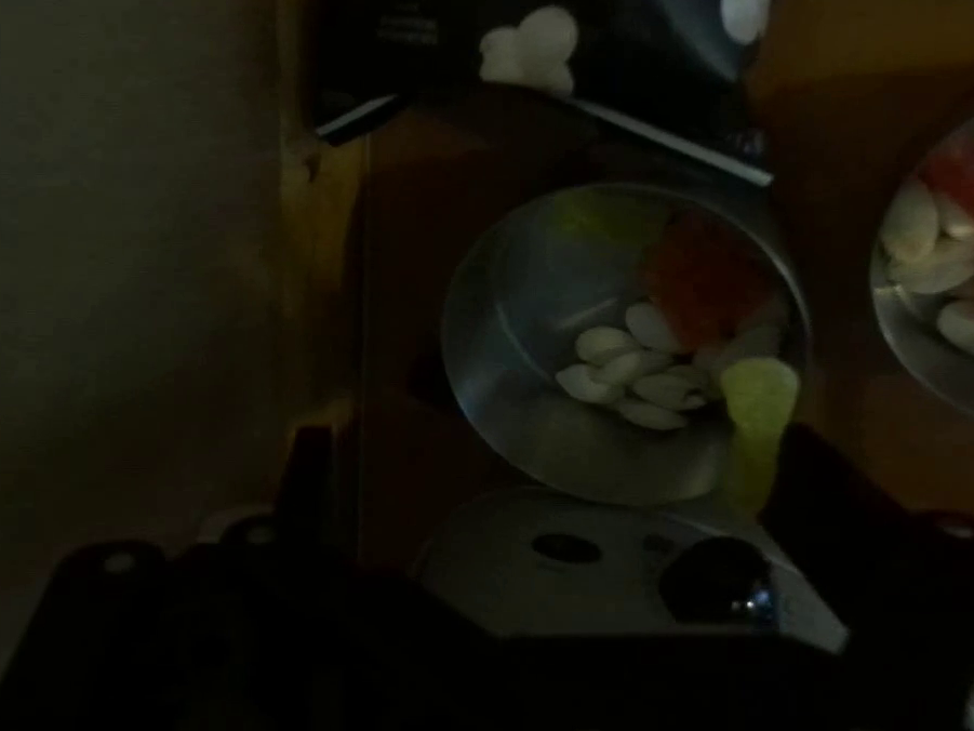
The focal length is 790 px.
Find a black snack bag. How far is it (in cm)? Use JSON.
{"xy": [617, 31], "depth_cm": 14.7}
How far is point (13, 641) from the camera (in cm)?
17.2
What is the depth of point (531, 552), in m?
0.188
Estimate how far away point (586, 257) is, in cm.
21.1
